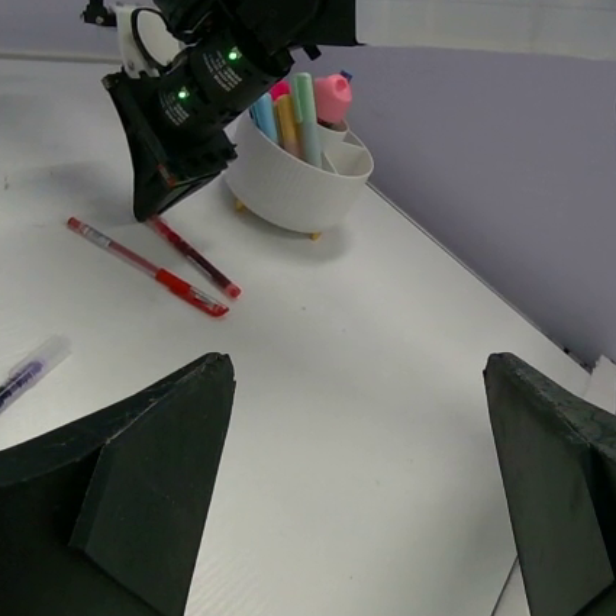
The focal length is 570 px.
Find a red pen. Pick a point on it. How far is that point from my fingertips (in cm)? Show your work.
Where the fingertips would meet: at (357, 363), depth ≈ 14.9 cm
Red pen: at (177, 286), depth ≈ 46.9 cm
Ahead = object depth - fingertip depth = 46.9 - 14.9 = 32.0 cm
Right of the fingertips ≈ -16.2 cm
Down from the fingertips ≈ -2.9 cm
Distance = sqrt(ahead^2 + right^2 + down^2) = sqrt(32.0^2 + (-16.2)^2 + (-2.9)^2) = 36.0 cm
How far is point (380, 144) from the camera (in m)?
0.861
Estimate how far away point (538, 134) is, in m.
0.744
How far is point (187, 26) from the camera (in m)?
0.393
